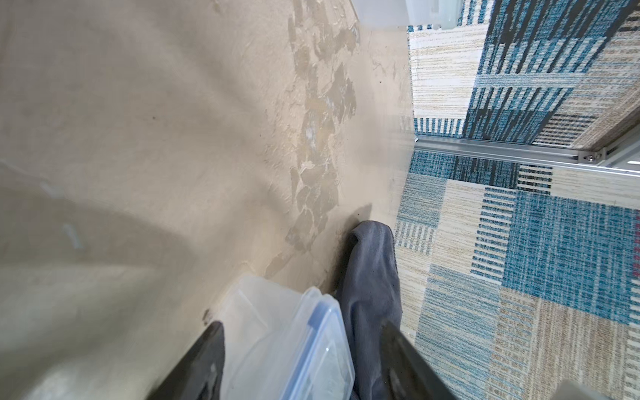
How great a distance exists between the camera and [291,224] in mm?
175

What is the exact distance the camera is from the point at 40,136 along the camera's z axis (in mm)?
56

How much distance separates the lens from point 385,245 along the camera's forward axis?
0.34 m

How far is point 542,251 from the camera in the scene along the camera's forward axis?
1.932 ft

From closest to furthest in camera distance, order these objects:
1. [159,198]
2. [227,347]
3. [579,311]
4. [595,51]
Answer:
[159,198] < [227,347] < [595,51] < [579,311]

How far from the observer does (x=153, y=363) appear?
9.5cm

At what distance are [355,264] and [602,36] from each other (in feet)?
1.46

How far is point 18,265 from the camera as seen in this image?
2.24 inches

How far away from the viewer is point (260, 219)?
0.14 m

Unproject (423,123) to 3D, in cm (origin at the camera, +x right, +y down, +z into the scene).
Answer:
(26.5, -18.7, 66.1)

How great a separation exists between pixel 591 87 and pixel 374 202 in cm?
40.8

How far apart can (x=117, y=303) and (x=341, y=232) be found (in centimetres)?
21.7

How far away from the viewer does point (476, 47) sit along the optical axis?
42.0 centimetres

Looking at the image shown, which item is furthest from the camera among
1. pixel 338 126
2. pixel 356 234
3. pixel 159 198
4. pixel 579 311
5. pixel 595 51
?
pixel 579 311

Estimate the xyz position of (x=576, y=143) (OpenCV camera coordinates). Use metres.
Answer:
(0.549, -0.116, 0.574)

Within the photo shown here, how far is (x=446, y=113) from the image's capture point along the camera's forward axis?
59.9 cm

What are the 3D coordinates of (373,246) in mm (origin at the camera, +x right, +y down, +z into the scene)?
(62, 51, 308)

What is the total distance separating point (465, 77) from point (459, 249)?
37.3 centimetres

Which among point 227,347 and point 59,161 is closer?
point 59,161

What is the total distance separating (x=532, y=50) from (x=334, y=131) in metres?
0.41

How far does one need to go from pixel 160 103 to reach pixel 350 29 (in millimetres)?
175

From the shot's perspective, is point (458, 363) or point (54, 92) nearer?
point (54, 92)
